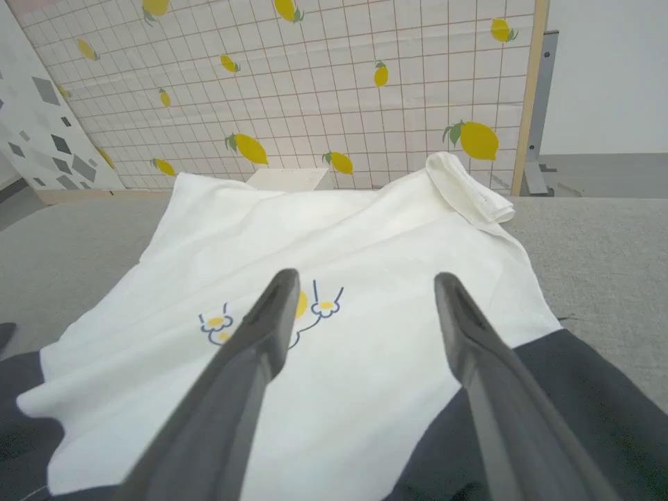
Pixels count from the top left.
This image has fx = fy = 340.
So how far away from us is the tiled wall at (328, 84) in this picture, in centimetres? 75.4 centimetres.
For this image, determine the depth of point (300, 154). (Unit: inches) 35.5 inches.
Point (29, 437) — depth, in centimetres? 18.9 centimetres.
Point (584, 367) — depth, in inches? 6.2 inches.
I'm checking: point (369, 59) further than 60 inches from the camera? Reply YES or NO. NO.
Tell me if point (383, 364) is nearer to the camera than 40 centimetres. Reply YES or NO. YES.
